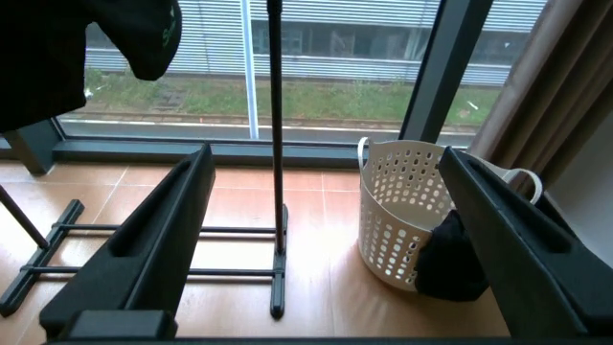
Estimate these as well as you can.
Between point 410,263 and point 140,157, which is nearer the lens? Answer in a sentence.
Point 410,263 is closer to the camera.
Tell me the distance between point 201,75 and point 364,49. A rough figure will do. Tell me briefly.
About 60 cm.
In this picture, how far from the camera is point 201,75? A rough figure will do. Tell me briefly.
115 cm from the camera.
